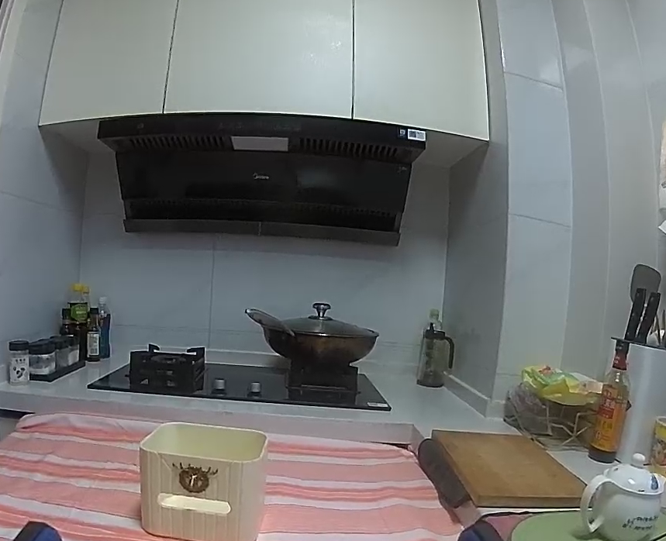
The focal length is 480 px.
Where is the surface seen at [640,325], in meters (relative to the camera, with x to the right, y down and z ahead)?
(0.671, 0.073, 0.879)

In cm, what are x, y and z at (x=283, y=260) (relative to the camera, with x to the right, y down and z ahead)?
(-16.4, -3.3, 159.4)

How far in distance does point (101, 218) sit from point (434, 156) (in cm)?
115.1

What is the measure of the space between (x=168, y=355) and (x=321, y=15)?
109.9 centimetres

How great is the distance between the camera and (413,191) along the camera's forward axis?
164.6cm

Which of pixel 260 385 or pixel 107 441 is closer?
pixel 107 441

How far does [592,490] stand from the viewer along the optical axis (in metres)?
0.471

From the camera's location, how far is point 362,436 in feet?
3.271

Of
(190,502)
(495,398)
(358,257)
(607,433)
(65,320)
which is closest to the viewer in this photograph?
(190,502)

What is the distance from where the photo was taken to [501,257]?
1182 millimetres

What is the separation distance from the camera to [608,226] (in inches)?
39.27

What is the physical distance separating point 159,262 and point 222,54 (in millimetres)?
738

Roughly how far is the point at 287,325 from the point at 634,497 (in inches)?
37.58

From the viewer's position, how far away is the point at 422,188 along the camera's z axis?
1.651m

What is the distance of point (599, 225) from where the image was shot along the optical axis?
3.402ft

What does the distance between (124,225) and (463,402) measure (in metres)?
1.186

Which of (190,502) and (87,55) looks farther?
(87,55)

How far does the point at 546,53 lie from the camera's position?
117.4cm

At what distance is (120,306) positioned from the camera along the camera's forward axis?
5.039ft

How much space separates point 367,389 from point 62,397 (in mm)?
802

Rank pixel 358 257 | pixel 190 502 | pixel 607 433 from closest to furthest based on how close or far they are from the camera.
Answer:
pixel 190 502, pixel 607 433, pixel 358 257

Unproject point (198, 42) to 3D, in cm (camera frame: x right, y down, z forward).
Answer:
(-34.4, -66.9, 121.1)

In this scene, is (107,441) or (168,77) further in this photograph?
(168,77)
